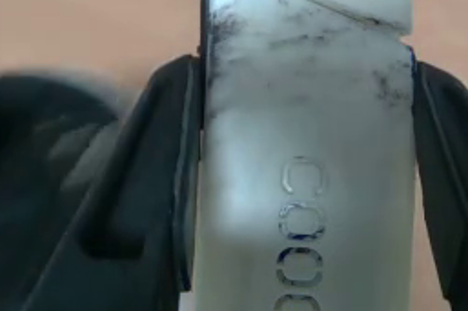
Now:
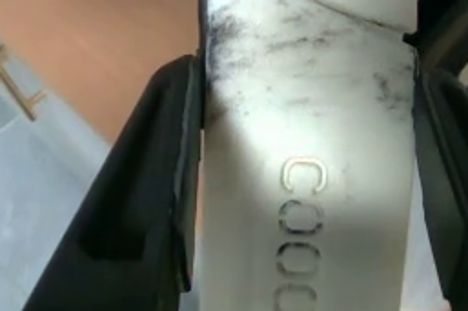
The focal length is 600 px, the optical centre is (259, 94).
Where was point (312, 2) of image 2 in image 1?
moved
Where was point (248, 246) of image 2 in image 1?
moved
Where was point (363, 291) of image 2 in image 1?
moved
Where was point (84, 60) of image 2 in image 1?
out of view
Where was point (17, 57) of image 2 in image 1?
out of view
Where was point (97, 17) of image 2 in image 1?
out of view
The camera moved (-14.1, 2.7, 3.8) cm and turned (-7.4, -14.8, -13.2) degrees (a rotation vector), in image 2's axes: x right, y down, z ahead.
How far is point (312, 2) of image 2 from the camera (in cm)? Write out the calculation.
Same point in image 1: it moved, so can't triangulate
Depth by eye ≈ 12.8 cm
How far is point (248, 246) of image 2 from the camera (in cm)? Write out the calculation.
Same point in image 1: it moved, so can't triangulate
Depth by eye ≈ 12.8 cm
